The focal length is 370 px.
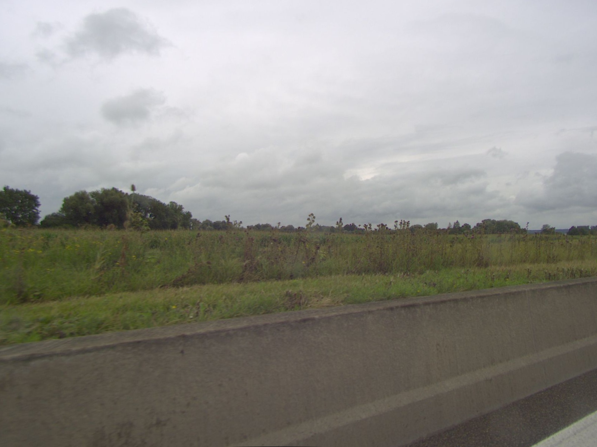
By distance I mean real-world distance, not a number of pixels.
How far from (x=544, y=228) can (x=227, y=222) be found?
7.07m

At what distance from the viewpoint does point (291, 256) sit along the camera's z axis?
5350mm

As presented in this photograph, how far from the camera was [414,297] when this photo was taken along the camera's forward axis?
10.2ft

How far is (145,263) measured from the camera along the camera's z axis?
13.1 ft

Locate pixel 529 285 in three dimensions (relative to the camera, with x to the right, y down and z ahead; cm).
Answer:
(233, 61, 385)

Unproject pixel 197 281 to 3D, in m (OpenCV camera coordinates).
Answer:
(-1.01, 0.56, 3.63)

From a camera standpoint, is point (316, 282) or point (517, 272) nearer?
point (316, 282)

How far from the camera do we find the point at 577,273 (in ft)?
16.4

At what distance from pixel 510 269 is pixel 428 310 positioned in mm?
2980

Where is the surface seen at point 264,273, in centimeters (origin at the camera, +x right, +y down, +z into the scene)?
(-39, 54, 413)

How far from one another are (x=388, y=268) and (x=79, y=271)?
12.5 ft

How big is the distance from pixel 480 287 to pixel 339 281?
135cm

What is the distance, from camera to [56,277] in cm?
318

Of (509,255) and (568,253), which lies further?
(568,253)

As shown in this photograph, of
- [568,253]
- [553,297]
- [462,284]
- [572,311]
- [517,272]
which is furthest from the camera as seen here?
[568,253]

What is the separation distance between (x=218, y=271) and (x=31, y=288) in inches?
64.9

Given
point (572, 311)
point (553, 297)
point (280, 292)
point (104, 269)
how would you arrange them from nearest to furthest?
point (280, 292)
point (104, 269)
point (553, 297)
point (572, 311)

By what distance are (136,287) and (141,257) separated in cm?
55

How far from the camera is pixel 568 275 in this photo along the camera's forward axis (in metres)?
5.08

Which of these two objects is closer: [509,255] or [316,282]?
[316,282]

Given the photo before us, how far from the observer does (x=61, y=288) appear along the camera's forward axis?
296cm

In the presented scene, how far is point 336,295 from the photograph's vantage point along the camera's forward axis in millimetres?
2918

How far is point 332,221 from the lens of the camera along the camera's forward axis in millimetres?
5253
